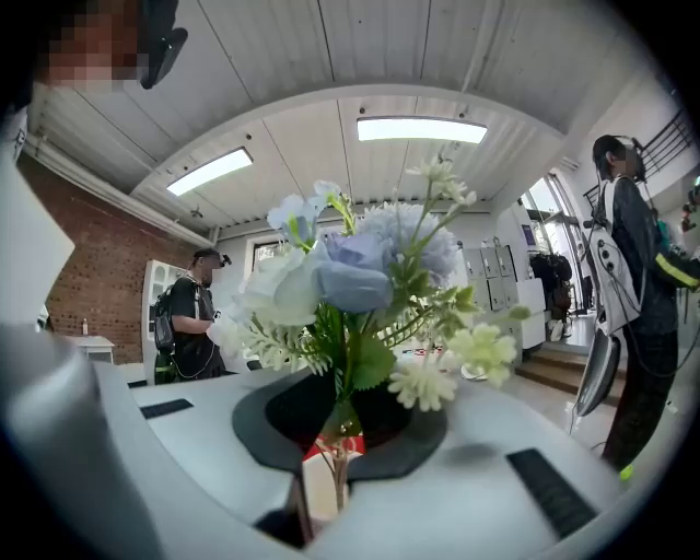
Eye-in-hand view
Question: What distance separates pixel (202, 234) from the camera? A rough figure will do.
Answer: The camera is 2.90 m from pixel (202, 234).

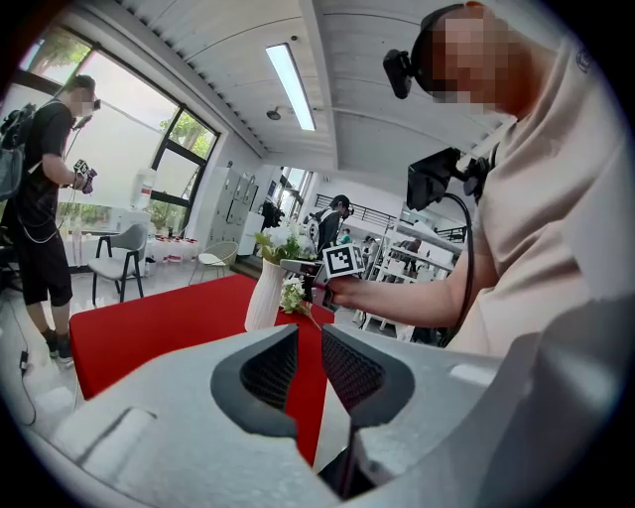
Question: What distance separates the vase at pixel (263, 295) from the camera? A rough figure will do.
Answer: The camera is 0.40 m from the vase at pixel (263, 295).

